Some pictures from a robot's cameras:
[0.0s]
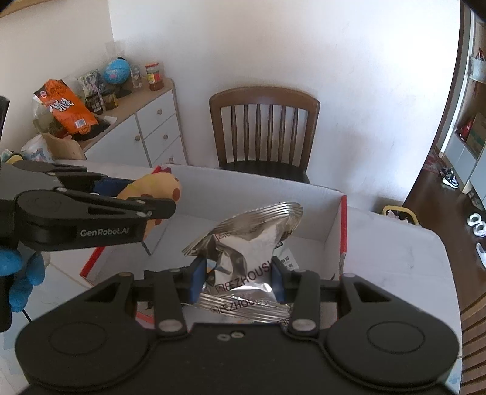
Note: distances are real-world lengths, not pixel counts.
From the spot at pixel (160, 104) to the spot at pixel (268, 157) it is 56.5cm.
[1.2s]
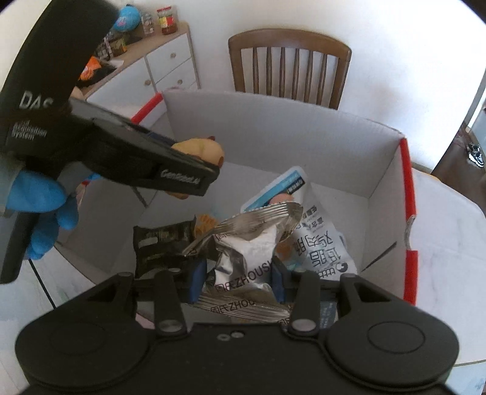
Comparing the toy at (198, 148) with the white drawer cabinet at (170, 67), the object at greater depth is the white drawer cabinet.
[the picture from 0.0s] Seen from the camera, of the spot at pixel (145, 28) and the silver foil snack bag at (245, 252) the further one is the spot at pixel (145, 28).
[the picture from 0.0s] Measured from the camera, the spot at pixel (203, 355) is 4.6cm away.
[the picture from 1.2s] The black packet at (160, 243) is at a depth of 19.8cm.
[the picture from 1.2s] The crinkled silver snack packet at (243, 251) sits 11.9cm from the camera.
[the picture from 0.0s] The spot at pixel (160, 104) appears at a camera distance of 90.0cm.
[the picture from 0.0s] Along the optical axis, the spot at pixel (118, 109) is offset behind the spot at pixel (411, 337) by 75.2cm.
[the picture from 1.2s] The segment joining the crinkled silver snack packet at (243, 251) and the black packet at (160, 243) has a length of 10.8cm.
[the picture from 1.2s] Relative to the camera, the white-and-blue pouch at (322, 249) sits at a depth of 17.0cm.
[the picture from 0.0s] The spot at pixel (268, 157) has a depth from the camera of 104.7cm.
